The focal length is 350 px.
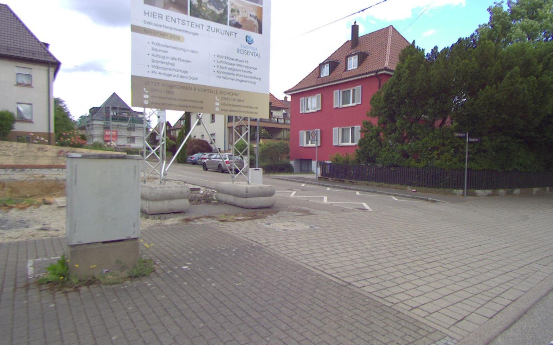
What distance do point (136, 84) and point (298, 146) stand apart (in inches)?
930

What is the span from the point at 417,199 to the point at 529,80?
6592 mm

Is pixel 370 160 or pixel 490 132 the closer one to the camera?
pixel 490 132

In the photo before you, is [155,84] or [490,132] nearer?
[155,84]

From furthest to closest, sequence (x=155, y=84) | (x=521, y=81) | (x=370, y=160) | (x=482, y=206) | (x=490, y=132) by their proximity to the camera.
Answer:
(x=370, y=160), (x=490, y=132), (x=521, y=81), (x=482, y=206), (x=155, y=84)

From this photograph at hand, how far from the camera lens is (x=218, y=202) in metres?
10.4

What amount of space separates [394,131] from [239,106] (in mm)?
11025

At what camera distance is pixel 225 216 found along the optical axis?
8.12 metres

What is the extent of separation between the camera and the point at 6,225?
23.1 ft

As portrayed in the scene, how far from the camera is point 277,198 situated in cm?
1233

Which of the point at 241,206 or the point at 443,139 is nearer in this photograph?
the point at 241,206

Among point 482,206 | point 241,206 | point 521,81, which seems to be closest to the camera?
point 241,206

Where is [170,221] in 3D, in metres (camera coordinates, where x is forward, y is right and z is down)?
(7.32, -2.21, 0.99)

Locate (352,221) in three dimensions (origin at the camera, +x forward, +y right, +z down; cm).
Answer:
(824, 179, 112)

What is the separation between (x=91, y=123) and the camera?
231 ft

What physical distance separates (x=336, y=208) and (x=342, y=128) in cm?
1770

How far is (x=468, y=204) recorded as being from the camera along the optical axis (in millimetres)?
12695

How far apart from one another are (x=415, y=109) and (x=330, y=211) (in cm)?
889

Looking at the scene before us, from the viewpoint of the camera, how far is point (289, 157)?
3496 centimetres

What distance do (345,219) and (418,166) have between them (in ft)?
31.7

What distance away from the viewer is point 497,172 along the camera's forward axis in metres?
15.9

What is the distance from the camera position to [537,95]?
14312mm

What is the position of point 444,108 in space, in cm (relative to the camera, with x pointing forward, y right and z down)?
(1528, 742, -270)
